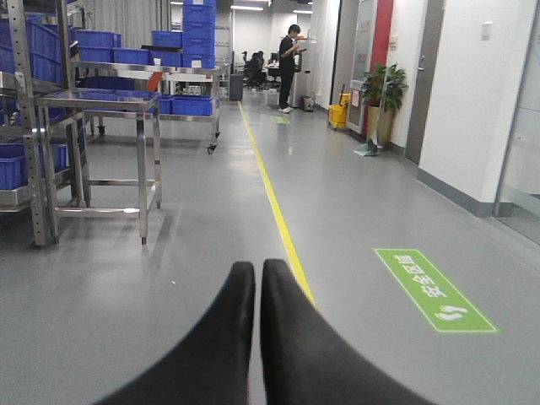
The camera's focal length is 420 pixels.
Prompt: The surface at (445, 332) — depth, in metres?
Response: 1.680 m.

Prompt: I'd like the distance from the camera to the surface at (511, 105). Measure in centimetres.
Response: 281.7 cm.

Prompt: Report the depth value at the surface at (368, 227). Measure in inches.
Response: 106.1 in.

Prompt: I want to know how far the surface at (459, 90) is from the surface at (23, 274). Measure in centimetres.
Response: 315.6 cm.

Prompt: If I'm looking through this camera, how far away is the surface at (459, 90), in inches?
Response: 128.5 in.

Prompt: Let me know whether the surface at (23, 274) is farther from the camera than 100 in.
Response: No.

